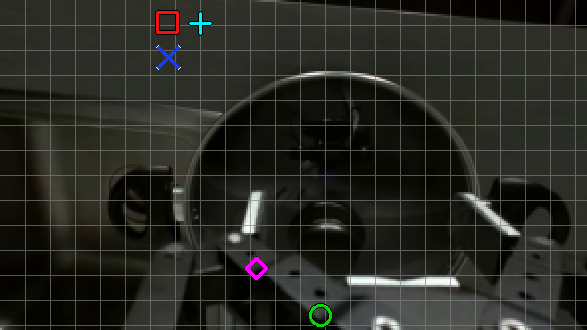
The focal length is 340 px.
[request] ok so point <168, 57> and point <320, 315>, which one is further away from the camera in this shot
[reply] Point <168, 57>
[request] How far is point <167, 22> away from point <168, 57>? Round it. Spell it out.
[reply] Three centimetres
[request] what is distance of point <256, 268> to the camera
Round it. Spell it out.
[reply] Ten centimetres
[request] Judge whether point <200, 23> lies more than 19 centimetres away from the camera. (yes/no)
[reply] Yes
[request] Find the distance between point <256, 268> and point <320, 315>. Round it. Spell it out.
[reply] Three centimetres
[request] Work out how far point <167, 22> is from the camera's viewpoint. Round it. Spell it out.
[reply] Thirty-four centimetres
